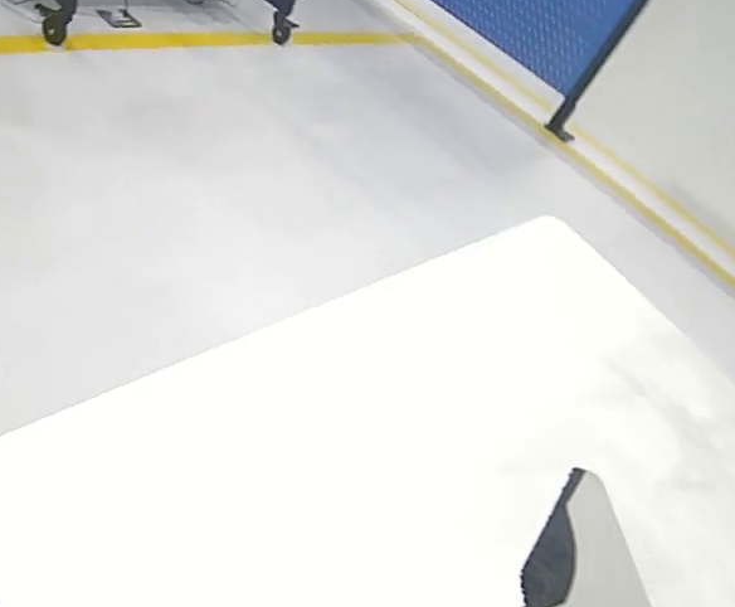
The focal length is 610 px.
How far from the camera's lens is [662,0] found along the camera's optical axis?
294.3 cm

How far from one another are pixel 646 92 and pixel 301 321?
302.9cm

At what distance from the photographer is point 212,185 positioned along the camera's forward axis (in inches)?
65.96

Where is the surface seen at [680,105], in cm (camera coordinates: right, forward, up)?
(130.5, 299.0, 81.3)

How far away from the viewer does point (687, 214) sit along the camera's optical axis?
10.047 ft

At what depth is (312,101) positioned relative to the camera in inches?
92.57

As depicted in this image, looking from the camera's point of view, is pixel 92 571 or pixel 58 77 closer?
pixel 92 571

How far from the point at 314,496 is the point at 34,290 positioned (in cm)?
102.4

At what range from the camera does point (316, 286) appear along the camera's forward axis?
5.116 feet

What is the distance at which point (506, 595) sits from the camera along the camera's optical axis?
1.165 feet

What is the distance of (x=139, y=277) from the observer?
129.2 cm

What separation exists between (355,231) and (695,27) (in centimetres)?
192.4

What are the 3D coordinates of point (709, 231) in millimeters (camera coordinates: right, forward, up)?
(1491, 3027, 298)

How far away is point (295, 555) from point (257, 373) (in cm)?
12.5

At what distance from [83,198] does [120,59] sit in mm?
755

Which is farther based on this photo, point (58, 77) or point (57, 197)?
point (58, 77)

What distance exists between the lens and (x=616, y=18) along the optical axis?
3070mm

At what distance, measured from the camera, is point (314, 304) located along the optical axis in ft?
4.93

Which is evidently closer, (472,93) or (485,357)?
(485,357)

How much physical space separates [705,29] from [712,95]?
0.25m

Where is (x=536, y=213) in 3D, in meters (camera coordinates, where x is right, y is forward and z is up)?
(0.625, 2.528, 0.322)

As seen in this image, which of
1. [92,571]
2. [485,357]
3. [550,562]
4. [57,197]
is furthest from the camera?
[57,197]

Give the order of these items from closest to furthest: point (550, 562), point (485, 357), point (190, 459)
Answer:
point (550, 562), point (190, 459), point (485, 357)
